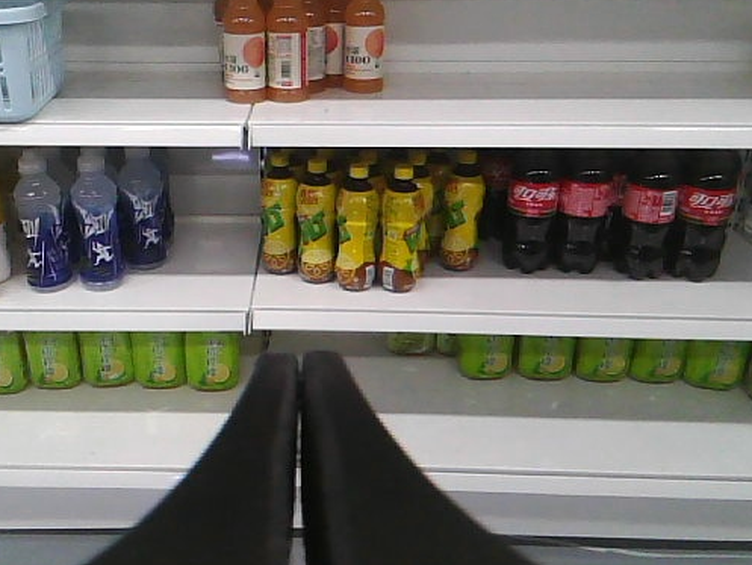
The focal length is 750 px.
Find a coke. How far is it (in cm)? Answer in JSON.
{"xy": [534, 182], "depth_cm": 119.2}
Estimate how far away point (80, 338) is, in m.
1.357
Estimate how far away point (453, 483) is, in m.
1.182
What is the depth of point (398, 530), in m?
0.070
